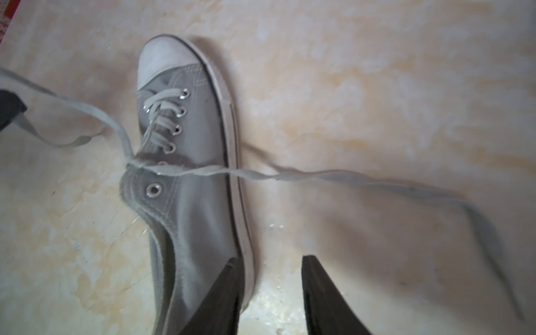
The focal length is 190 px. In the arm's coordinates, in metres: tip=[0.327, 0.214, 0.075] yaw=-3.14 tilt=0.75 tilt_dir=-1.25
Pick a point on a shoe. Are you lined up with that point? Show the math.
Shoe: pixel (190, 208)
Spot straight below the gripper: (292, 249)
Offset right in the image: about -0.066 m
Offset up in the image: about 0.029 m
Image right, in the arm's axes = (cos(yaw), sin(yaw)) = (cos(-3.14), sin(-3.14)) = (-1.000, -0.002)
Image up, in the arm's axes = (-sin(yaw), cos(yaw)) = (0.002, -1.000)
Move = offset right * image right + offset up * image up = -0.066 * (-1.000, -0.002) + 0.029 * (0.002, -1.000) = (0.066, -0.029) m
Target = tip + move = (0.327, 0.214) + (0.066, -0.029) = (0.393, 0.185) m
Distance to move = sqrt(0.066^2 + (-0.029)^2) = 0.072 m
Lined up (within 0.02 m)? 0.072 >= 0.02, so no
